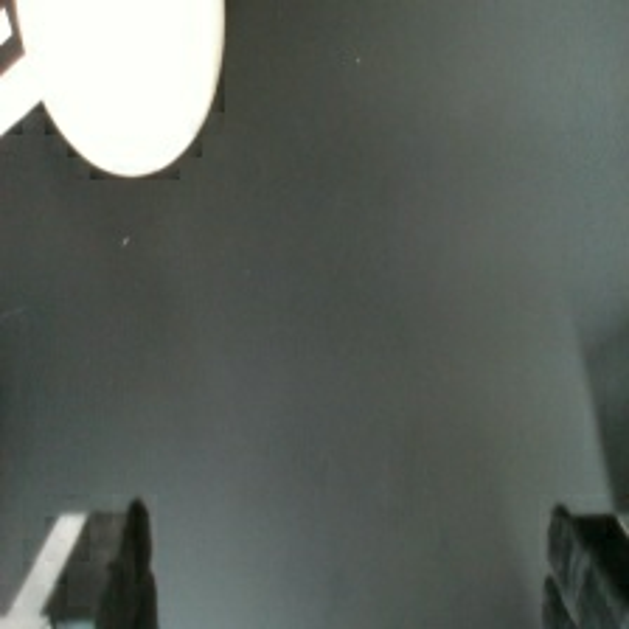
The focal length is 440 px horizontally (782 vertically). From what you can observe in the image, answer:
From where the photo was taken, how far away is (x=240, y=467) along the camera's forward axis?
19.0cm

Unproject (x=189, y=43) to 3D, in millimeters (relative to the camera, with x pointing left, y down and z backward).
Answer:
(40, -46, -138)

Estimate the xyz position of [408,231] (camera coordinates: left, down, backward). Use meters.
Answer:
(-0.036, -0.018, -0.179)

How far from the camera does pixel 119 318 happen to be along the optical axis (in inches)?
7.26

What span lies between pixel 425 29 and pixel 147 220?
118 millimetres

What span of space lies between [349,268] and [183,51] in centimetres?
7.8

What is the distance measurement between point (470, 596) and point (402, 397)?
2.32 inches

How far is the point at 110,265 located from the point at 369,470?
117 mm

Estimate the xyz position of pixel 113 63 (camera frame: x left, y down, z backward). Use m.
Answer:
(0.060, -0.040, -0.129)

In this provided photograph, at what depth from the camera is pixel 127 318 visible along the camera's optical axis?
0.18 m

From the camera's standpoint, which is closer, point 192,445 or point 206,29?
point 206,29

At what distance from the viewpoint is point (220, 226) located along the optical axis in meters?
0.18

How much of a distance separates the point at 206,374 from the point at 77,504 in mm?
66

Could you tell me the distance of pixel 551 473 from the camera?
18.8 centimetres

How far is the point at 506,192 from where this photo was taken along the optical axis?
0.579 feet

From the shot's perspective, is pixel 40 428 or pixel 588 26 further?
pixel 40 428

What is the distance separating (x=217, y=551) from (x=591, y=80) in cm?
18.7

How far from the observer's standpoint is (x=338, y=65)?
17.3cm

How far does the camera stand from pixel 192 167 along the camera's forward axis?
7.00 inches

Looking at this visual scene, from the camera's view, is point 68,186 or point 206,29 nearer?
point 206,29

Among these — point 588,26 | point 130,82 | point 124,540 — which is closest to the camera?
point 124,540

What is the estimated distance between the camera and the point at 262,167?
0.18 meters

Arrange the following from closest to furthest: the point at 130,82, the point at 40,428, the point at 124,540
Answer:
1. the point at 124,540
2. the point at 130,82
3. the point at 40,428
